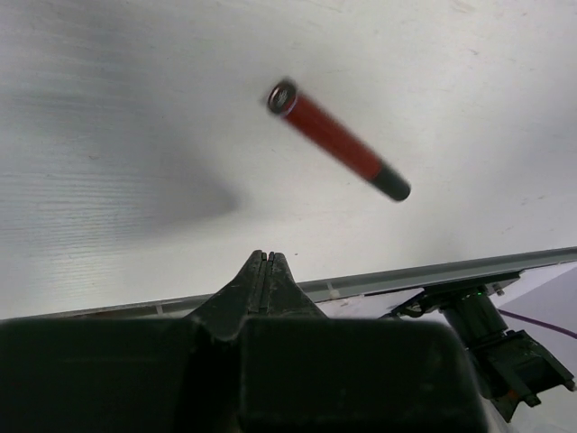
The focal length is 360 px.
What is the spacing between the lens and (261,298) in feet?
0.305

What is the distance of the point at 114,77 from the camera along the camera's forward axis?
10.3 cm

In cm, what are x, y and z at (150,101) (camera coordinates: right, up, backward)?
(-4.2, 3.8, -11.3)

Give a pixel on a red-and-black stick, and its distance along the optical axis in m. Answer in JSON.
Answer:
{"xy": [336, 140], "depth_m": 0.147}

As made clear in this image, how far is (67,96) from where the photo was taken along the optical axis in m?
0.104

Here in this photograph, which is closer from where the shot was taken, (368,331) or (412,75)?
(368,331)

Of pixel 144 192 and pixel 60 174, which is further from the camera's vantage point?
pixel 144 192

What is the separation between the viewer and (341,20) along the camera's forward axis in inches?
4.32

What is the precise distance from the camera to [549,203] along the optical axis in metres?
0.308

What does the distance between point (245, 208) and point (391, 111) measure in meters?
0.081

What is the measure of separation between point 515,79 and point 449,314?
1.240ft

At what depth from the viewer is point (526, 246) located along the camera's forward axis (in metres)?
0.407

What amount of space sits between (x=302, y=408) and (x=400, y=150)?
166mm

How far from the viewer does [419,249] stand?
30.4 centimetres

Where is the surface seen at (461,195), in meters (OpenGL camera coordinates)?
(0.122, 0.017, -0.239)

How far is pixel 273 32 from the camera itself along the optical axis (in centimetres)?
10.6

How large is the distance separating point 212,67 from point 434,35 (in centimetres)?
7.9

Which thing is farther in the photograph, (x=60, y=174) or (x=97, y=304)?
(x=97, y=304)
